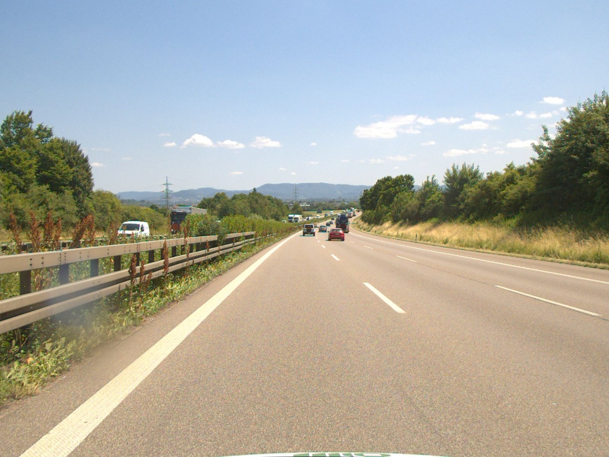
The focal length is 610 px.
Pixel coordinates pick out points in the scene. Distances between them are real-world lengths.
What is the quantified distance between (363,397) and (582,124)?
45.1m

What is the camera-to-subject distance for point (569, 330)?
9594mm

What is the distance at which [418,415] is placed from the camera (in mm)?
5113

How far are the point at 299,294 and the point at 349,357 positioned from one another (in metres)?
6.82

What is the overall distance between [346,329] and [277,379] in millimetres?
3144

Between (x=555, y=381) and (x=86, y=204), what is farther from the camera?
(x=86, y=204)

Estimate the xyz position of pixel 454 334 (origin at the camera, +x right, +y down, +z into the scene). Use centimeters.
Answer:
(222, 149, 911)

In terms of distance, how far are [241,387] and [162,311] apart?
5376mm

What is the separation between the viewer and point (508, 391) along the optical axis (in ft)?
19.4

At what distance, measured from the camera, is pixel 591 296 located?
14735 mm

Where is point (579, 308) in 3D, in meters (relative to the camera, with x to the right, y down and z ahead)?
(5.54, 1.54, 12.35)

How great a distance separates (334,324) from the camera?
9918mm

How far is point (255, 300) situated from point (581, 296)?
26.0 feet

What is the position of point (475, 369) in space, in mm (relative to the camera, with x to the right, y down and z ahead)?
(1911, 1495, 6850)

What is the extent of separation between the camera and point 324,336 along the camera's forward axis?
346 inches

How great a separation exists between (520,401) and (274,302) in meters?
7.46

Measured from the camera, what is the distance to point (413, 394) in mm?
5790

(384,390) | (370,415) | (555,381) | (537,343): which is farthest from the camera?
(537,343)

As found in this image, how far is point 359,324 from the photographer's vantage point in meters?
9.92

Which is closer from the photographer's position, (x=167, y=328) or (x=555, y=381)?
(x=555, y=381)

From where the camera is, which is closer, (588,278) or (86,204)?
(588,278)

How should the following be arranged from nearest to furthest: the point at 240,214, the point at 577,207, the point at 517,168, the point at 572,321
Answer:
the point at 572,321
the point at 240,214
the point at 577,207
the point at 517,168

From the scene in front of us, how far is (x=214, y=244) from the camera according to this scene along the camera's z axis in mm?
24328
